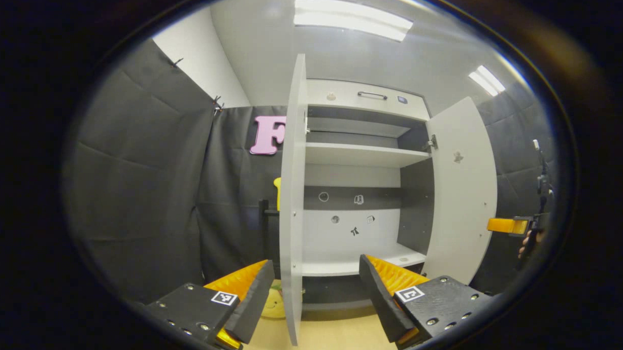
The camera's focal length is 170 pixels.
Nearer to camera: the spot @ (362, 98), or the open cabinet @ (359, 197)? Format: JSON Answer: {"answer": "spot @ (362, 98)"}
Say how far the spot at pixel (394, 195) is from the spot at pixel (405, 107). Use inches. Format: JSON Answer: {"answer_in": 15.1}
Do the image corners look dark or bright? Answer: The corners are dark, outside the rounded fisheye view.
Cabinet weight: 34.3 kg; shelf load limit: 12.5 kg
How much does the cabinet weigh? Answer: The cabinet weighs 34.3 kg.
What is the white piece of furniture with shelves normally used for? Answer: Storing things
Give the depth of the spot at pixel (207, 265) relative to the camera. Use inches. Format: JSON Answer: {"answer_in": 27.1}
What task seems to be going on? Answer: Opening or closing a cabinet
